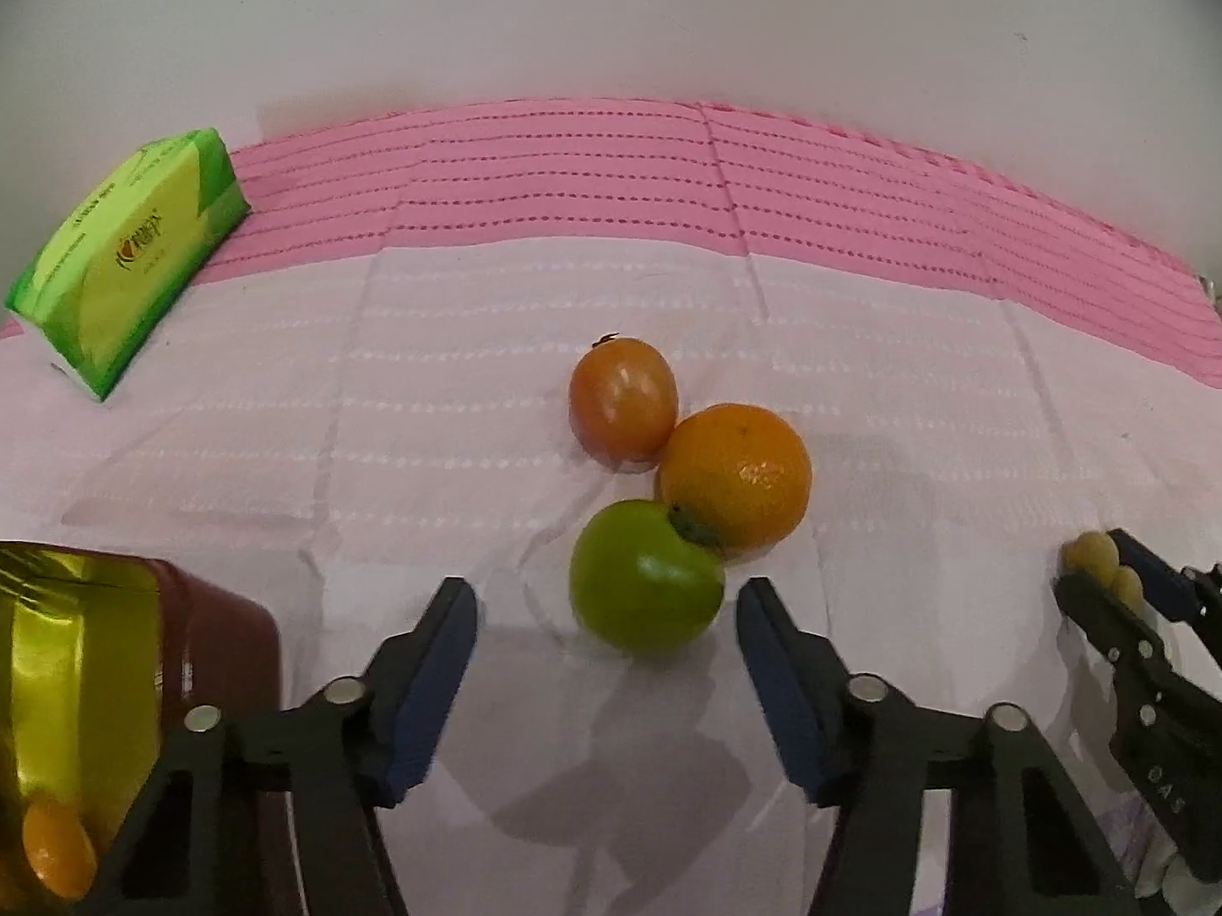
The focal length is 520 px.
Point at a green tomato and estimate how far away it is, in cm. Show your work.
Location: (647, 589)
Edge pixels: (586, 526), (696, 636)
Apparent span = sqrt((696 - 586)**2 + (636 - 526)**2) = 156 px
Physical span ~ 3.5 cm
Depth = focal length * physical span / apparent span = 520 * 3.5 / 156 = 11.7 cm
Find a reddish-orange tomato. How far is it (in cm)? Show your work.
Location: (623, 392)
Edge pixels: (623, 337), (623, 462)
Apparent span = 462 - 337 = 125 px
Physical span ~ 3.4 cm
Depth = focal length * physical span / apparent span = 520 * 3.4 / 125 = 14.1 cm
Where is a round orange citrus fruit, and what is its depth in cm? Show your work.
Location: (736, 471)
Edge pixels: (684, 420), (792, 530)
Apparent span = sqrt((792 - 684)**2 + (530 - 420)**2) = 154 px
Physical span ~ 3.9 cm
Depth = focal length * physical span / apparent span = 520 * 3.9 / 154 = 13.2 cm
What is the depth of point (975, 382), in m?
0.18
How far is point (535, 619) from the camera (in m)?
0.13
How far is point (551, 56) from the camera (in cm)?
23.7
